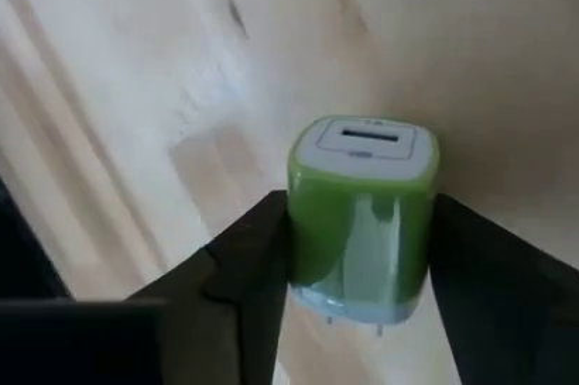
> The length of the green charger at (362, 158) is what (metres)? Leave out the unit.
0.042
